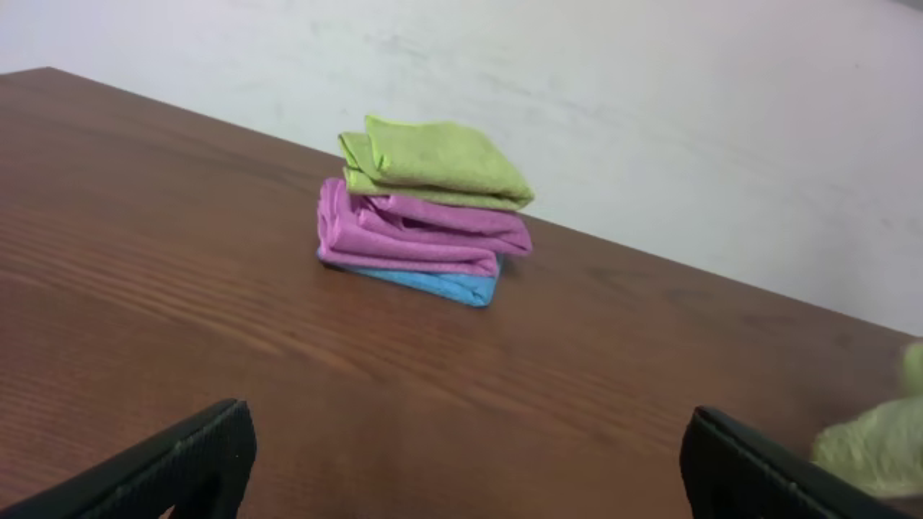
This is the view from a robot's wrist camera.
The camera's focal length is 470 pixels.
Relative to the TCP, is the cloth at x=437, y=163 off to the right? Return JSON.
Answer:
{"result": false}
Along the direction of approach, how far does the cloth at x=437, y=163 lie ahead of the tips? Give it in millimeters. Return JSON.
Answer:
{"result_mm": 311}
